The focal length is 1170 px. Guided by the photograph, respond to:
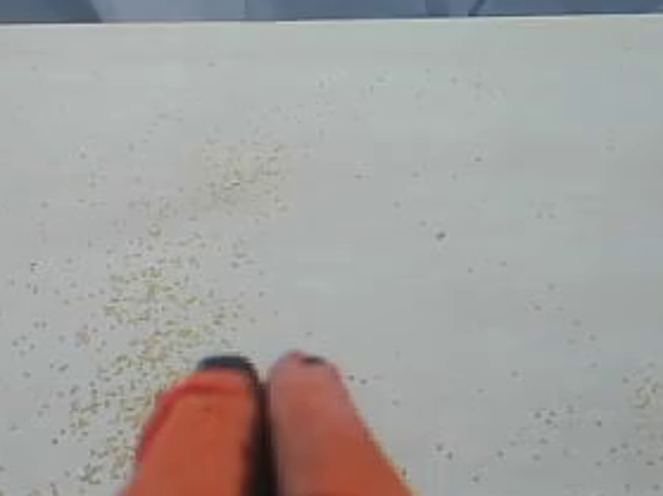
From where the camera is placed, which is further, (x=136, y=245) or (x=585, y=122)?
(x=585, y=122)

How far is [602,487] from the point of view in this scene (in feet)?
1.285

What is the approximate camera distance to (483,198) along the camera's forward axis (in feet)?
1.754

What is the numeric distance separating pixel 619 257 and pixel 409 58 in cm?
21.4

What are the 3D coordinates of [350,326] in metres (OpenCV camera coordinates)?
(0.007, 0.030, 0.458)

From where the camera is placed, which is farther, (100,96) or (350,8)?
(350,8)

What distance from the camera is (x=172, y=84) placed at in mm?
641

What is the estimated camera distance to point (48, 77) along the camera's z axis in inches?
25.52

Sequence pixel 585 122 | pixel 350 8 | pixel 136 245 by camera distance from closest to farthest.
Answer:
pixel 136 245 < pixel 585 122 < pixel 350 8

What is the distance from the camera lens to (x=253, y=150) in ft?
1.892

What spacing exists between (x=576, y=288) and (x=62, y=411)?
206 millimetres

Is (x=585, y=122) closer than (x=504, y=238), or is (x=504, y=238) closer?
(x=504, y=238)

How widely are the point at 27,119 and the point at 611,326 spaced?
318 mm

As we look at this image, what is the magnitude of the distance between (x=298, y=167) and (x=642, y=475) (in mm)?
231

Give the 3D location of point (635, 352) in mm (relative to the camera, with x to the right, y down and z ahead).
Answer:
(111, 37, 445)

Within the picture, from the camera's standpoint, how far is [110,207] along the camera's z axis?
533 millimetres

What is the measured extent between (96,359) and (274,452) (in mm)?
348

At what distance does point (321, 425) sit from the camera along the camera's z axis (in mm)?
104

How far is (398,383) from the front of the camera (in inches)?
16.97

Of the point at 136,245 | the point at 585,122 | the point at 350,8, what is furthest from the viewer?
the point at 350,8

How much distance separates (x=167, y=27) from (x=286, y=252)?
0.862ft

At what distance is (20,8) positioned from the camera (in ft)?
2.930

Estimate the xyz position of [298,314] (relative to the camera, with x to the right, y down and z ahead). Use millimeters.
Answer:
(-13, 26, 463)
